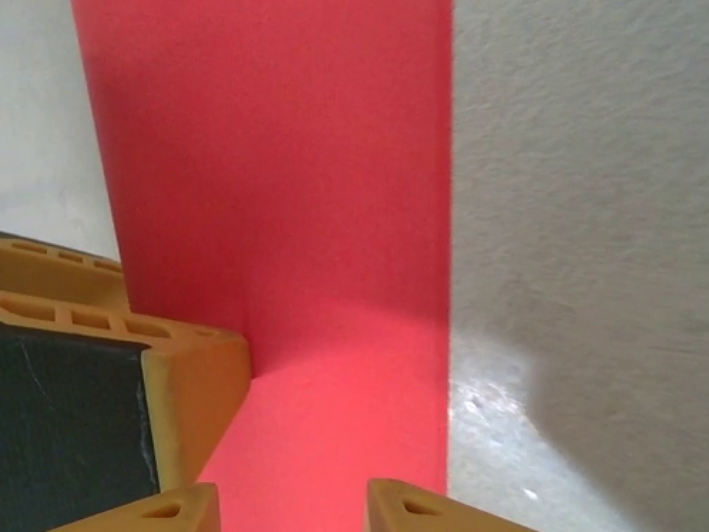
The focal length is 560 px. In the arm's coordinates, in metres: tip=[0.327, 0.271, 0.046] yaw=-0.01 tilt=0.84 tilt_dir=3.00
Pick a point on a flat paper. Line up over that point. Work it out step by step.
Flat paper: at (308, 179)
Where the gripper would land: (423, 424)
Error right in the picture ~ -0.029 m
Error up in the picture ~ 0.048 m
Picture right, in the arm's axes = (cos(yaw), sin(yaw)) = (cos(-0.01), sin(-0.01)) = (1.000, -0.010)
Picture up, in the arm's axes = (-sin(yaw), cos(yaw)) = (0.010, 1.000)
Move = error right * picture right + error up * picture up = -0.029 * (1.000, -0.010) + 0.048 * (0.010, 1.000) = (-0.029, 0.048) m
Goal = tip + move = (0.327, 0.271) + (-0.029, 0.048) = (0.298, 0.319) m
Distance to move = sqrt((-0.029)**2 + 0.048**2) = 0.056 m
Already lined up (within 0.02 m)? 0.056 >= 0.02, so no
